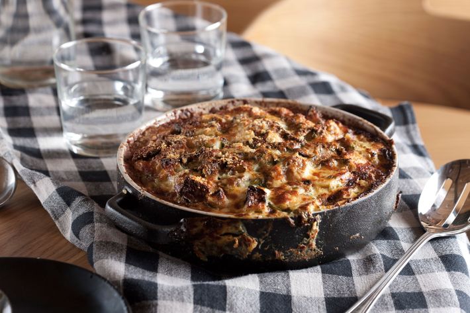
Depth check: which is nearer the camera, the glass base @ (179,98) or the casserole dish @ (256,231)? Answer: Going with the casserole dish.
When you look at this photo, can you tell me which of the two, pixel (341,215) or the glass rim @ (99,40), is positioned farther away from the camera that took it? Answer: Looks like the glass rim @ (99,40).
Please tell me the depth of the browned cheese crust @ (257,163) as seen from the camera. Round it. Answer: It's roughly 85cm from the lens.
